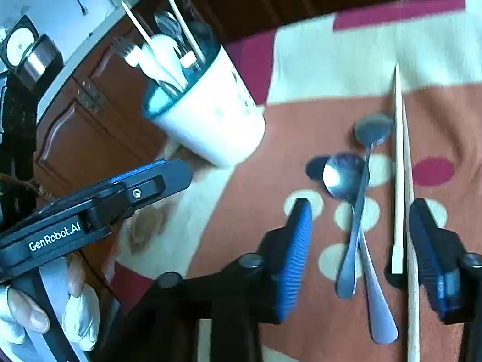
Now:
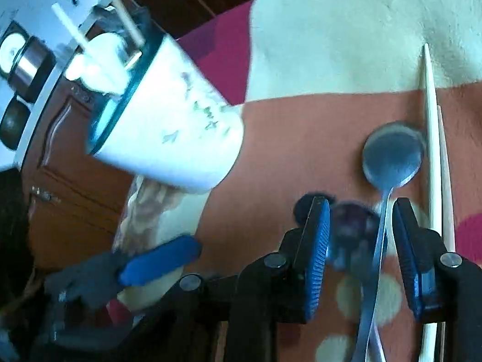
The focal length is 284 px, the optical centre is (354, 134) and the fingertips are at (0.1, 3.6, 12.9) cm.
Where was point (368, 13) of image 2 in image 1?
[360, 45]
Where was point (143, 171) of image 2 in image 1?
[191, 146]
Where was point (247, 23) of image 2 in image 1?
[272, 48]
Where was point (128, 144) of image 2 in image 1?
[188, 119]
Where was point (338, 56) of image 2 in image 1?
[337, 73]
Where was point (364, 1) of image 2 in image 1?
[358, 37]
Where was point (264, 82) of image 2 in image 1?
[283, 90]
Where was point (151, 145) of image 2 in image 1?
[202, 123]
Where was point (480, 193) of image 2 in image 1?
[428, 148]
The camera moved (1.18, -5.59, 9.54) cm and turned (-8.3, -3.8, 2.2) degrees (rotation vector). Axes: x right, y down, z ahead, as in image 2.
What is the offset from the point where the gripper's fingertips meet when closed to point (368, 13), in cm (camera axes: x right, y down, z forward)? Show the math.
Match in image 1: (360, 45)
Lens distortion: too large to triangulate
Depth ≈ 19.8 cm
Right of the camera ≈ 1.0 cm
Down from the camera ≈ -9.1 cm
From the fingertips = (right, down, depth) − fingertips = (1.0, -9.1, 19.8) − (0.1, 3.6, 12.9) = (0.9, -12.7, 6.9) cm
Between the fingers? no
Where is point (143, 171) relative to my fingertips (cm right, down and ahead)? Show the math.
Match in image 1: (191, 146)
Lens distortion: too large to triangulate
Depth ≈ 17.8 cm
Right of the camera ≈ -16.7 cm
Down from the camera ≈ 2.9 cm
From the fingertips = (right, down, depth) − fingertips = (-16.7, 2.9, 17.8) − (0.1, 3.6, 12.9) = (-16.8, -0.7, 4.9) cm
Between the fingers? no
